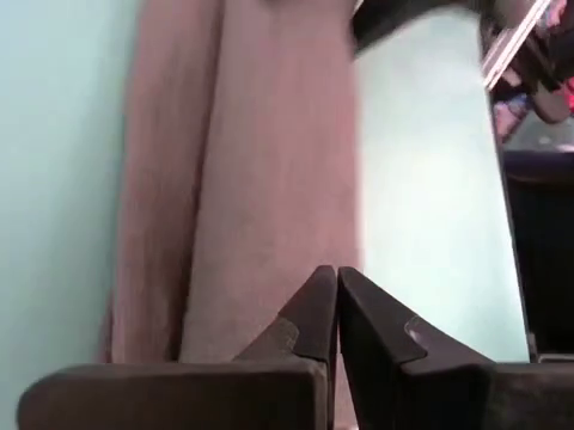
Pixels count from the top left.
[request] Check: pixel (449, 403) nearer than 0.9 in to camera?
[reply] no
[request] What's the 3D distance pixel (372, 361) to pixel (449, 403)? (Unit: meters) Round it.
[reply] Somewhere around 0.03 m.
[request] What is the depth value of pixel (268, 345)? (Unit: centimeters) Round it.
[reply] Roughly 6 cm.
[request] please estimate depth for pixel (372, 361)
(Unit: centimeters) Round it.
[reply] About 7 cm from the camera.
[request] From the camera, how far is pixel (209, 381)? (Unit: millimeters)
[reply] Approximately 35 mm.
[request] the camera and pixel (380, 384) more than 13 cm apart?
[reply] no
